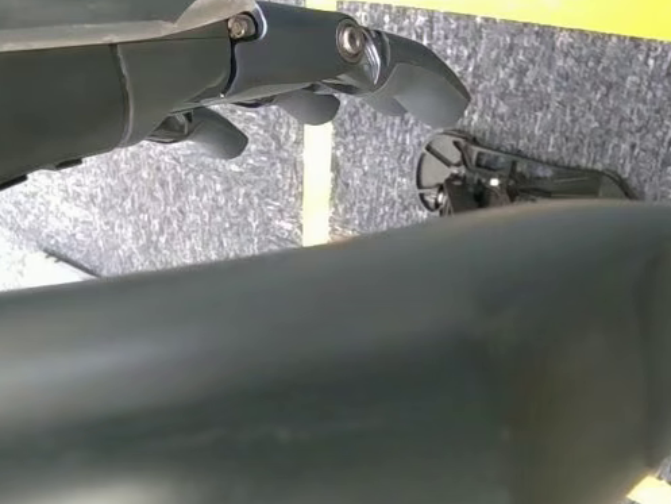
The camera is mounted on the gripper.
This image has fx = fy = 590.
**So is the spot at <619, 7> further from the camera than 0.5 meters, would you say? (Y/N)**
N

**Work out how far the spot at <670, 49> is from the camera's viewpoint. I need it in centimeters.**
33.2

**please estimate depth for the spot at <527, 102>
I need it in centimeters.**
38.2

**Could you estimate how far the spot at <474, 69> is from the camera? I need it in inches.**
15.5

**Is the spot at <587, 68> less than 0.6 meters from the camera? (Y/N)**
Y

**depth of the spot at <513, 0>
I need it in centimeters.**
36.4

